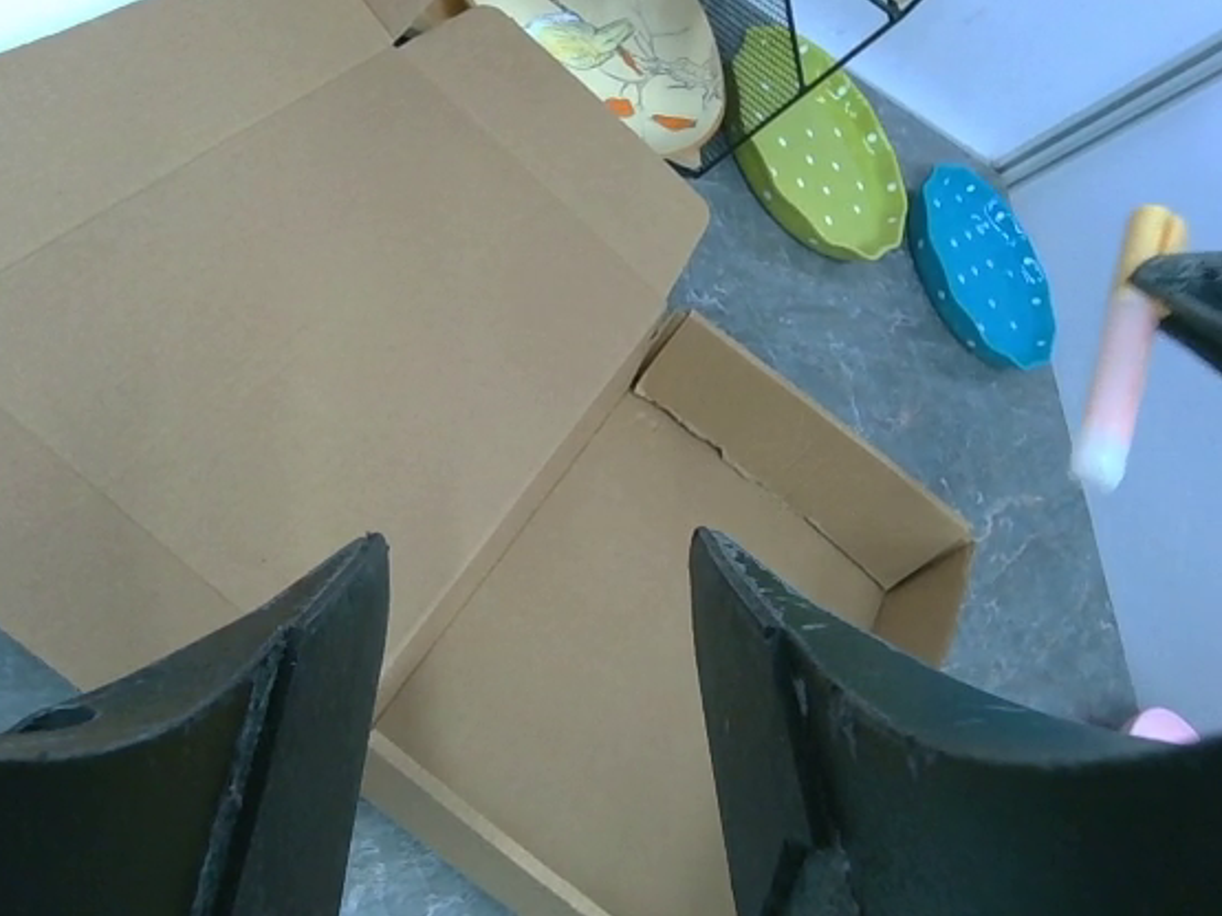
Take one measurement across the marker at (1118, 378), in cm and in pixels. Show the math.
Physical span: about 11.4 cm
Opposite edges: (1091, 482), (1163, 207)
Span in pixels = sqrt((1163 - 1091)^2 + (482 - 207)^2) = 284 px
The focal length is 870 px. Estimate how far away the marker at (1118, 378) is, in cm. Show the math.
Depth = focal length * physical span / span in pixels = 870 * 11.4 / 284 = 34.9 cm
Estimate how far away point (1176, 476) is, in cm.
73.5
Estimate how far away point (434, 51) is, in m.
0.412
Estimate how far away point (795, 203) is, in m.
0.611
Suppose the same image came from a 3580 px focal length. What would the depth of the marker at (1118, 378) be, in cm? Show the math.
Depth = focal length * physical span / span in pixels = 3580 * 11.4 / 284 = 143.7 cm
